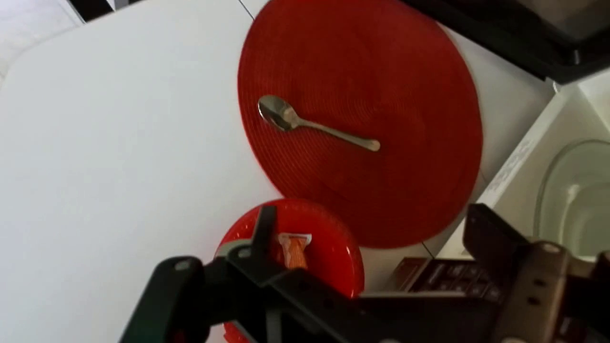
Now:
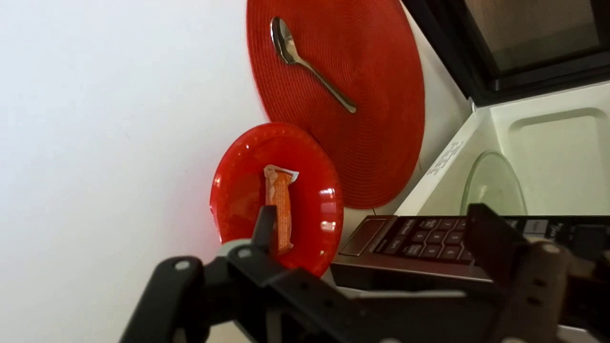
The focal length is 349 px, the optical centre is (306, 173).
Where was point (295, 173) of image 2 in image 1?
[309, 236]
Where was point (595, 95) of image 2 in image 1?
out of view
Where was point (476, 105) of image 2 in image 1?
[560, 84]
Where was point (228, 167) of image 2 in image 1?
hidden
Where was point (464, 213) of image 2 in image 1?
[538, 231]
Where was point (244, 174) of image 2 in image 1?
hidden
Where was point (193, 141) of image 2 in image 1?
[206, 230]
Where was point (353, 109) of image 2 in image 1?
[377, 146]
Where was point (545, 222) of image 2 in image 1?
hidden
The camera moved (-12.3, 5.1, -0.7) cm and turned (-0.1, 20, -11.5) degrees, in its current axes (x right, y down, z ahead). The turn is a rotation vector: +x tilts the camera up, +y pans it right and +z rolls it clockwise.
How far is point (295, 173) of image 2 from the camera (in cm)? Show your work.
In image 1: (309, 236)
Lens distortion: small
Corrected for the turn = (309, 236) rotated by (0.1, -20, 11.5) degrees = (169, 226)
Parallax in x = 169 − 295 = -126 px
Pixels from centre = 169 − 306 = -137 px
Depth = (focal length × move right − pixels from centre × move ahead) ÷ parallax = (349 × (-12.3) − (-137) × (-0.7)) ÷ (-126) = (-4292.7 − 95.9) ÷ (-126) = -4388.6 ÷ (-126) = 34.8 cm
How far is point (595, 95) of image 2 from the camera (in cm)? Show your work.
In image 1: out of view, so can't triangulate
Estimated depth ≈ 58.9 cm
